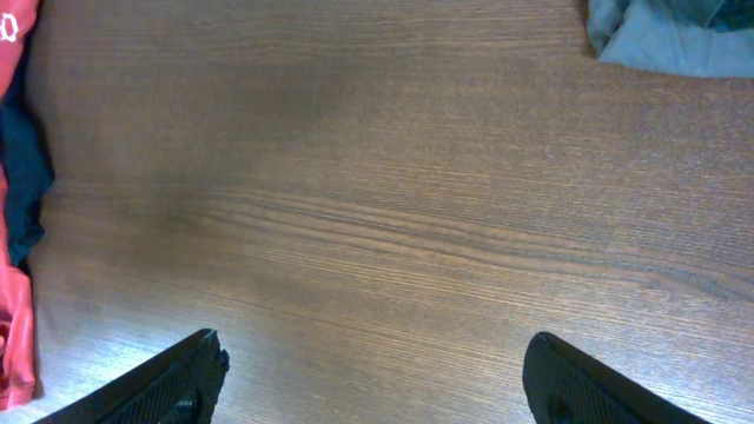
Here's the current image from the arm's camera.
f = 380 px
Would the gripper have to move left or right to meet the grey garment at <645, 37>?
It's right for the grey garment at <645, 37>.
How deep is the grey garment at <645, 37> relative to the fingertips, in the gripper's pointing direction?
About 212 mm along the axis.
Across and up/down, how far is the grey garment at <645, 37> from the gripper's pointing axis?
Shift 183 mm to the right and 72 mm up.
